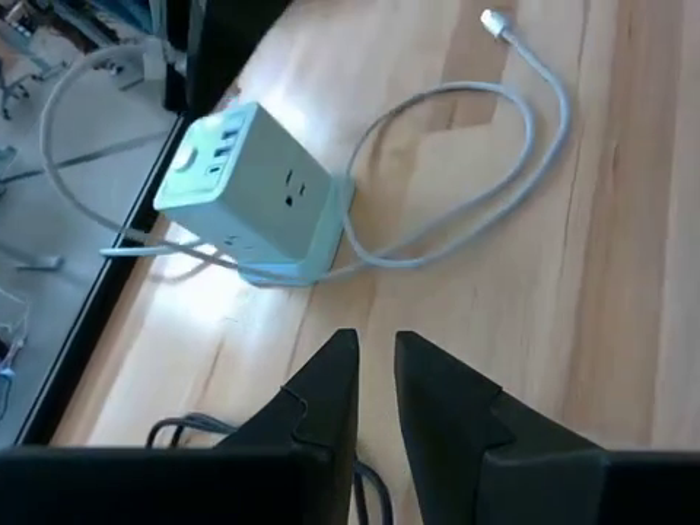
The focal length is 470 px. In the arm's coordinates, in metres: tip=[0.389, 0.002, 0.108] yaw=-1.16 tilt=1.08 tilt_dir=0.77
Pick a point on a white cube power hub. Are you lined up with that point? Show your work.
White cube power hub: at (248, 191)
Where the gripper would land if lowered straight down: (520, 451)
Error right in the picture ~ -0.092 m
Error up in the picture ~ 0.130 m
Picture right, in the arm's axes = (cos(yaw), sin(yaw)) = (cos(-1.16), sin(-1.16)) = (0.399, -0.917)
Picture up, in the arm's axes = (-sin(yaw), cos(yaw)) = (0.917, 0.399)
Move = error right * picture right + error up * picture up = -0.092 * (0.399, -0.917) + 0.130 * (0.917, 0.399) = (0.083, 0.136) m
Goal = tip + move = (0.389, 0.002) + (0.083, 0.136) = (0.472, 0.138) m
Distance to move = sqrt(0.083**2 + 0.136**2) = 0.159 m
Lined up (within 0.02 m)? 0.159 >= 0.02, so no
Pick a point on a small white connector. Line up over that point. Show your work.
Small white connector: at (492, 24)
Where the gripper would land if lowered straight down: (520, 451)
Error right in the picture ~ 0.045 m (as if seen from straight overhead; perspective puts the point's pixel left of the landing spot)
Error up in the picture ~ 0.254 m
Picture right, in the arm's axes = (cos(yaw), sin(yaw)) = (cos(-1.16), sin(-1.16)) = (0.399, -0.917)
Picture up, in the arm's axes = (-sin(yaw), cos(yaw)) = (0.917, 0.399)
Move = error right * picture right + error up * picture up = 0.045 * (0.399, -0.917) + 0.254 * (0.917, 0.399) = (0.251, 0.060) m
Goal = tip + move = (0.389, 0.002) + (0.251, 0.060) = (0.640, 0.062) m
Distance to move = sqrt(0.251**2 + 0.060**2) = 0.258 m
Lined up already (within 0.02 m)? 0.258 >= 0.02, so no
